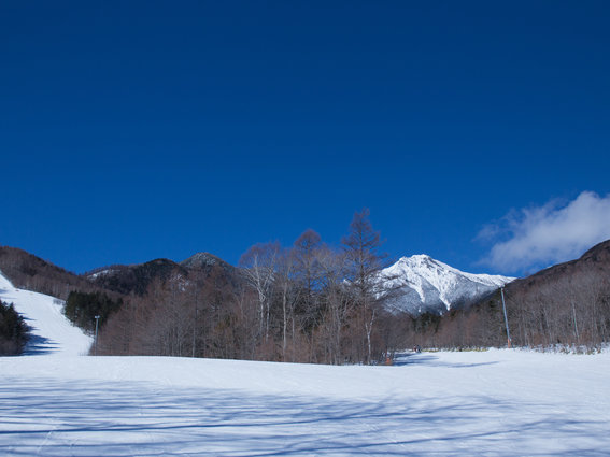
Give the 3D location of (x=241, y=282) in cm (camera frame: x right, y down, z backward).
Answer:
(-560, 480, -3435)

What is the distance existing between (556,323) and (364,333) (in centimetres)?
3380

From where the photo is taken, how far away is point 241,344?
29.9 m

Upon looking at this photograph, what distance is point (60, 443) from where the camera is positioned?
4.44m

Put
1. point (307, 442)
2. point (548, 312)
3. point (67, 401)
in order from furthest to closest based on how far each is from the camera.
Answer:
1. point (548, 312)
2. point (67, 401)
3. point (307, 442)

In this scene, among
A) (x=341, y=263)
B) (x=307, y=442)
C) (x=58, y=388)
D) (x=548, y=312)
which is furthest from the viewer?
(x=548, y=312)

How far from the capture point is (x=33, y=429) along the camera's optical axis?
16.4ft

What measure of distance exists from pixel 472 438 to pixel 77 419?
18.8ft

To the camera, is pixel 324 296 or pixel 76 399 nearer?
pixel 76 399

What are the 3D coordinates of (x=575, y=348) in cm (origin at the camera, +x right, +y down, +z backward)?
(2114, 952, -3140)

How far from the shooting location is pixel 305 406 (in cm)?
779

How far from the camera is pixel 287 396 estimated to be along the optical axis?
30.1 feet

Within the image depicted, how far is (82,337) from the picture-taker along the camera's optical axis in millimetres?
75310

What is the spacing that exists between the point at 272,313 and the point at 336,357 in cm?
971

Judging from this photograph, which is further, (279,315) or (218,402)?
(279,315)

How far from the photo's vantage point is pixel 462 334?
71.8 meters

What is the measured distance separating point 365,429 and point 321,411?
158 centimetres

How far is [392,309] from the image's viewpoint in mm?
28258

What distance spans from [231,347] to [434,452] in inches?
1069

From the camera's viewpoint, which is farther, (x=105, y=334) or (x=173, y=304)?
(x=105, y=334)

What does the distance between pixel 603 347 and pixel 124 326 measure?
4951 centimetres

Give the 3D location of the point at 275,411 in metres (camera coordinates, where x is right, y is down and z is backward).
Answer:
(-0.54, 3.36, -7.17)

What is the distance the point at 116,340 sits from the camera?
161ft
